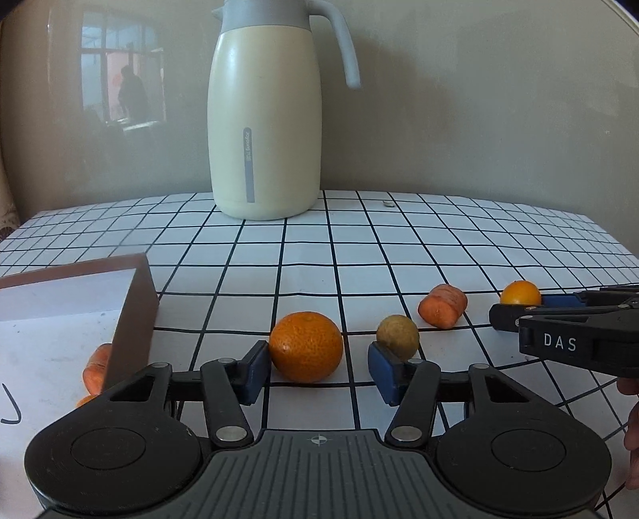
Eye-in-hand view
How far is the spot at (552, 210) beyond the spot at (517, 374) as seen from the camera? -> Subtracting the depth of the spot at (517, 374) from that of the spot at (552, 210) gives 27.5 centimeters.
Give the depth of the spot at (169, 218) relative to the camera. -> The distance between the lens and the spot at (169, 218) is 32.9 centimeters.
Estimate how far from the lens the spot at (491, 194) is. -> The camera's distance to the spot at (491, 194) comes out to 44.1 centimeters.
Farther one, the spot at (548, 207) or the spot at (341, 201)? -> Seen from the camera, of the spot at (548, 207) and the spot at (341, 201) the further one is the spot at (548, 207).
